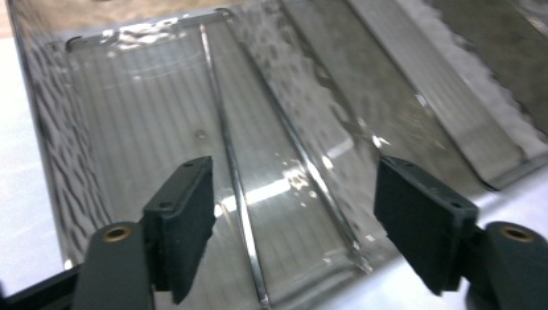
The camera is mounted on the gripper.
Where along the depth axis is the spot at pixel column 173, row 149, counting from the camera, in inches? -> Depth: 8.4 inches.
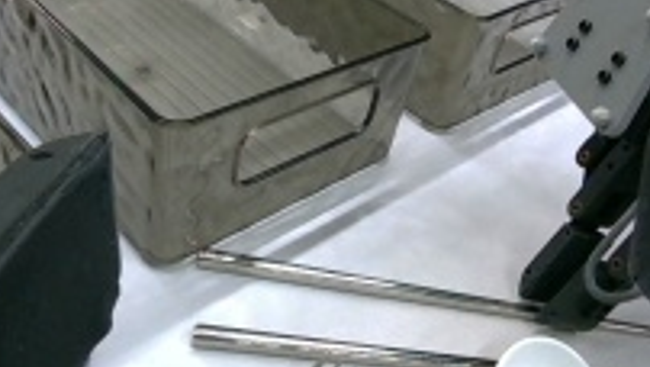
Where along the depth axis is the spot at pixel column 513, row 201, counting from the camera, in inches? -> Depth: 14.6 inches.
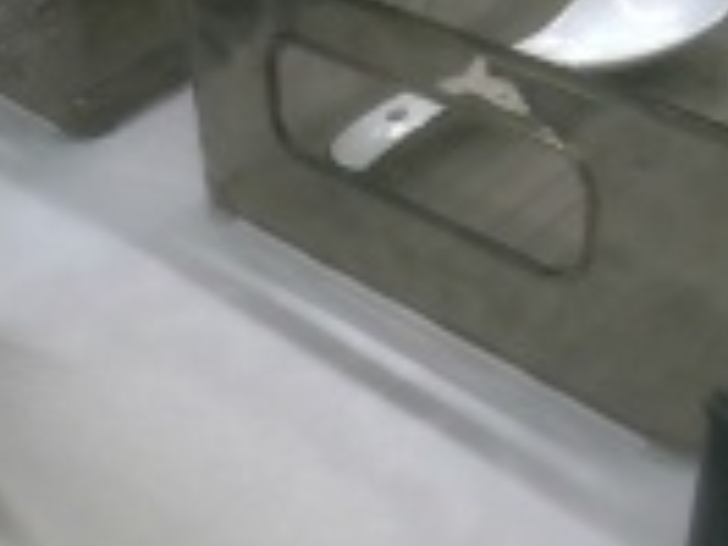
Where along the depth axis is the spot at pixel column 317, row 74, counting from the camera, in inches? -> Depth: 10.8 inches.
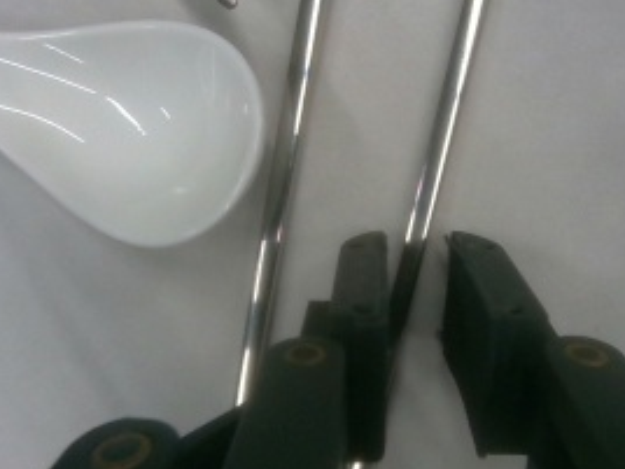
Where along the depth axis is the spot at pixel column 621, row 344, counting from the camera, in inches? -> Depth: 4.0 inches.
